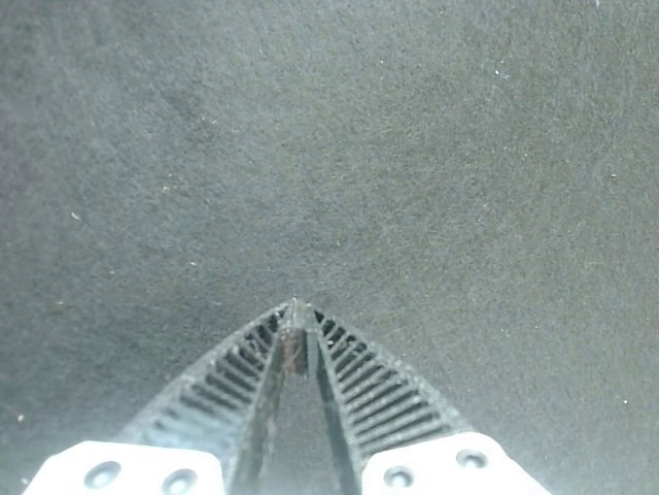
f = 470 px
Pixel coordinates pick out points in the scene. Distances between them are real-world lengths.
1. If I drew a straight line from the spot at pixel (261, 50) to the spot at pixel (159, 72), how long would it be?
0.036 m
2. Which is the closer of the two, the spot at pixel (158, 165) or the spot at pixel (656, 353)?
The spot at pixel (158, 165)
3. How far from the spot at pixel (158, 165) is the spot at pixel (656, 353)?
0.205 m
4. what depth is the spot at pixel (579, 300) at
0.184 m
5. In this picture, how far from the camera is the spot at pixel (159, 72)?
0.155 m
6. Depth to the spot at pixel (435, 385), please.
0.162 m
